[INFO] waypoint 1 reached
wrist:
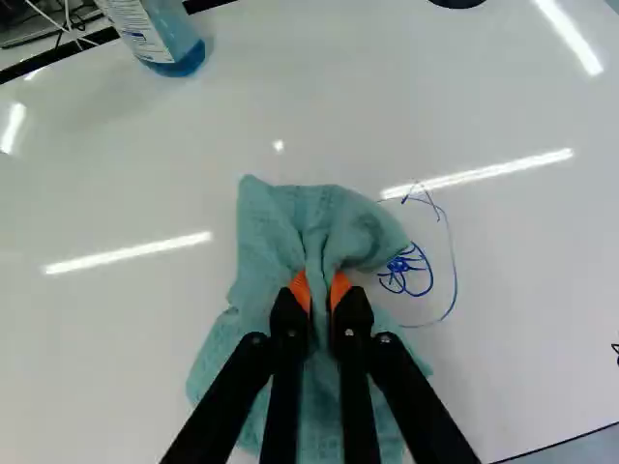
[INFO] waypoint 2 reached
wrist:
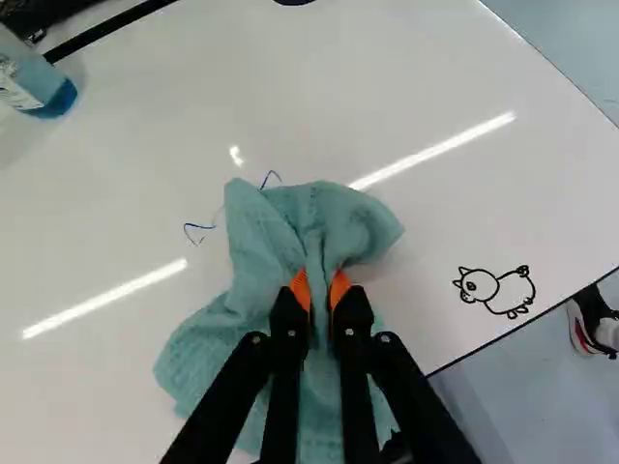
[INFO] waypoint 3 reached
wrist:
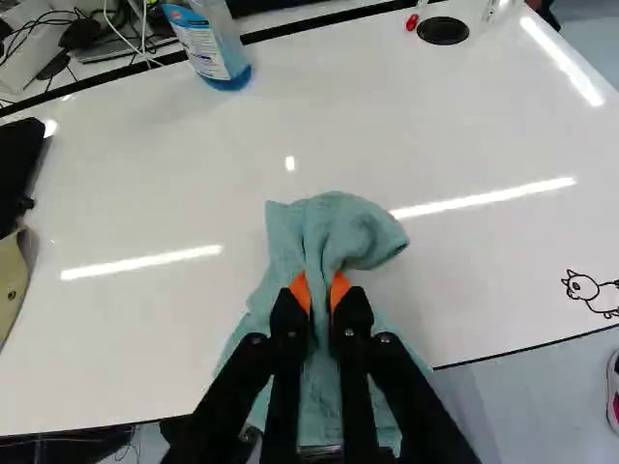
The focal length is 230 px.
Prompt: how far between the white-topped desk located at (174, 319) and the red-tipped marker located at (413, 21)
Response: 60.1 centimetres.

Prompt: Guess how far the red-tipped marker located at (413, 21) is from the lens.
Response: 40.3 centimetres.

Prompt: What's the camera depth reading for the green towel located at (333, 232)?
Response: 18.6 centimetres.

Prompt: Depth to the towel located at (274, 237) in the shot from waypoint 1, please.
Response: 19.8 centimetres.

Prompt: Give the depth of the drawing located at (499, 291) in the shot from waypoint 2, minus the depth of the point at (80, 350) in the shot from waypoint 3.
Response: -5.9 centimetres.

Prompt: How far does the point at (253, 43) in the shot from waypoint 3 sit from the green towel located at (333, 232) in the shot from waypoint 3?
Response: 48.6 centimetres.

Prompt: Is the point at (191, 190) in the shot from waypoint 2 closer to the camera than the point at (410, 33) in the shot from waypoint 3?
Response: Yes.

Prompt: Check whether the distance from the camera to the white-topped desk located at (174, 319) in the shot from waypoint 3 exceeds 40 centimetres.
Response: No.

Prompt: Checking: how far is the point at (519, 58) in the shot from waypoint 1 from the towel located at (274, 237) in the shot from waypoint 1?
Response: 35.1 centimetres.

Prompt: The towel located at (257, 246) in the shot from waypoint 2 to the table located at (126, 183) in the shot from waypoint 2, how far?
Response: 19.1 centimetres.

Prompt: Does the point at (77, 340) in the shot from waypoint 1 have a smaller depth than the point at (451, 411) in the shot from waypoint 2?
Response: Yes.

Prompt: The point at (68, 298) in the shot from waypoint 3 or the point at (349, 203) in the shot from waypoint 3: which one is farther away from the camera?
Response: The point at (68, 298) in the shot from waypoint 3.

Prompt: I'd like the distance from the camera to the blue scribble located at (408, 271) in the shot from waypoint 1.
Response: 20.6 centimetres.

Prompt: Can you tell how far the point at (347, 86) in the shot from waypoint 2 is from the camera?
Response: 27.0 centimetres.

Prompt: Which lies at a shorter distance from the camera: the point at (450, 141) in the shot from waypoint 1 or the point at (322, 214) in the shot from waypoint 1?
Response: The point at (322, 214) in the shot from waypoint 1.

